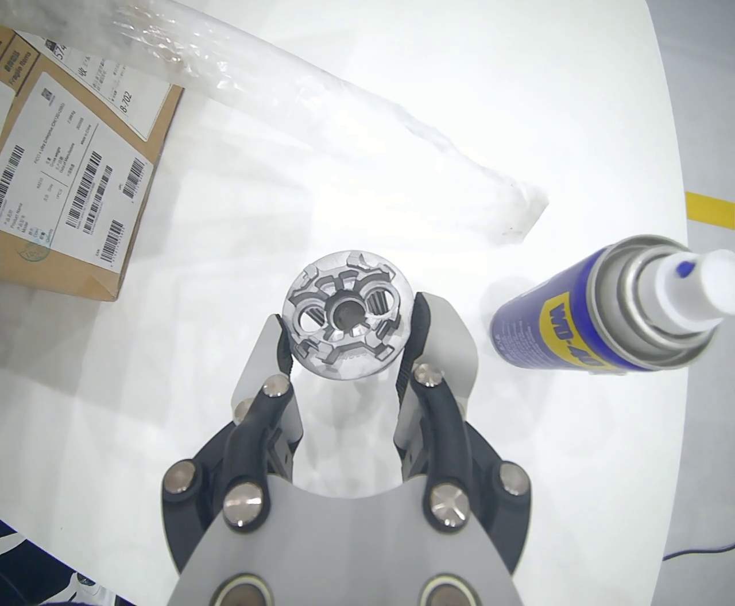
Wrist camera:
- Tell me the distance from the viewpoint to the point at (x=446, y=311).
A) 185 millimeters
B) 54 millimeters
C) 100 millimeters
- C) 100 millimeters
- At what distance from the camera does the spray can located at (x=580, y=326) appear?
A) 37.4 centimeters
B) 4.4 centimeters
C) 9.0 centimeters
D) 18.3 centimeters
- C) 9.0 centimeters
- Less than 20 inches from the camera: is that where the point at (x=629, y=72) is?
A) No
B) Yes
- B) Yes
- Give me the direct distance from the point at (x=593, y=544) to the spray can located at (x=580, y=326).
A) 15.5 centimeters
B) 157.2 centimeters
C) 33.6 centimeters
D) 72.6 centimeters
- A) 15.5 centimeters
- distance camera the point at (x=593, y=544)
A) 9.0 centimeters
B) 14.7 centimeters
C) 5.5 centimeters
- B) 14.7 centimeters
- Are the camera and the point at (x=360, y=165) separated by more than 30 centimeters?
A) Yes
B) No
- B) No
